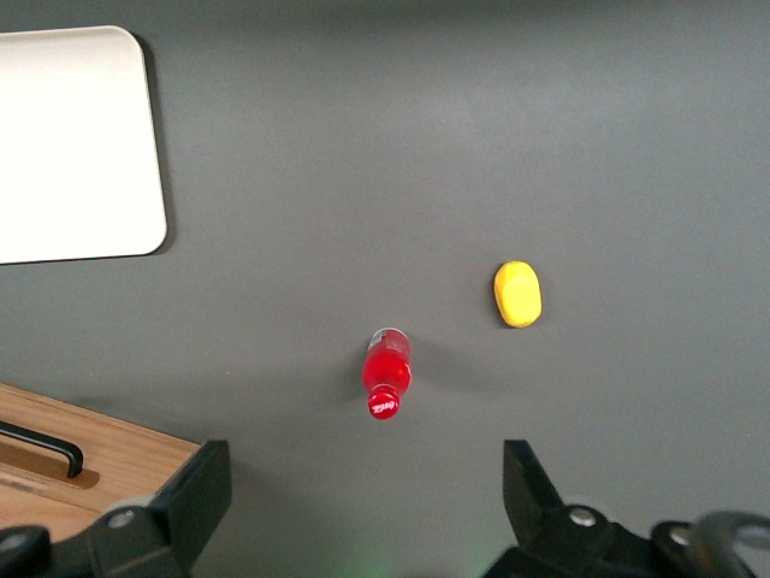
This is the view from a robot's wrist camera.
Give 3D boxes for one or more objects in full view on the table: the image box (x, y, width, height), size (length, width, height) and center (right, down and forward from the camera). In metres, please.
1. red bottle: [362, 328, 49, 92]; [0.048, 0.046, 0.183]; [0.003, 0.081, 0.509] m
2. yellow oval object: [494, 261, 47, 67]; [0.076, 0.051, 0.039]; [0.159, 0.006, 0.566] m

